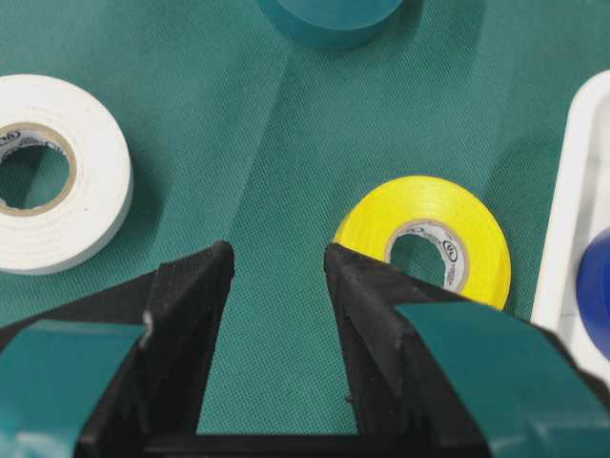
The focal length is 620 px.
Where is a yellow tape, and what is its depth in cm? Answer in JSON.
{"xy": [433, 209], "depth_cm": 25.9}
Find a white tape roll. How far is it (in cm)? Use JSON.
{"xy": [48, 239], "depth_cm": 22.8}
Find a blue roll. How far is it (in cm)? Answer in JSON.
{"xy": [334, 24], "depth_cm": 27.0}
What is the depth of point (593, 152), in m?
0.295
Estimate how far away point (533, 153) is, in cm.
29.4
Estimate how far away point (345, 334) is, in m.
0.135
